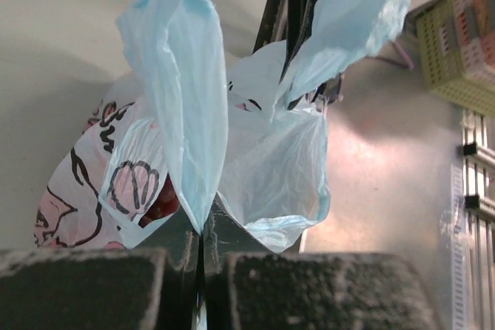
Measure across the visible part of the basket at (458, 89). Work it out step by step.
Real size ≈ 28.0 cm
Edges: (421, 16), (487, 115)
Apparent size = √((487 - 421)² + (115 - 16)²) = 119 px
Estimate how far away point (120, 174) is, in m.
0.190
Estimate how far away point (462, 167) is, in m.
0.685
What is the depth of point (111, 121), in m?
0.240
